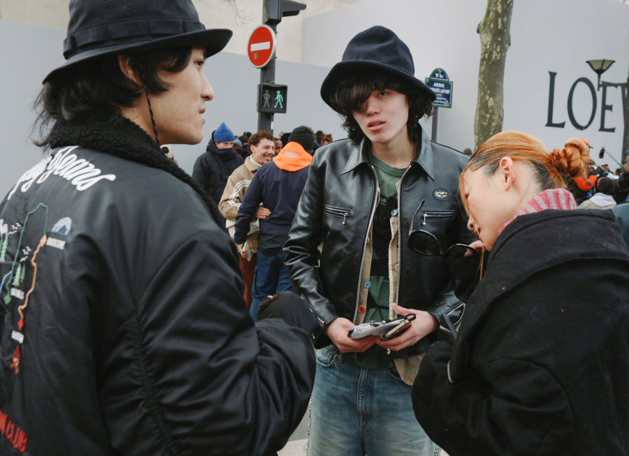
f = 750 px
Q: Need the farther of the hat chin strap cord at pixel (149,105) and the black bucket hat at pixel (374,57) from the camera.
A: the black bucket hat
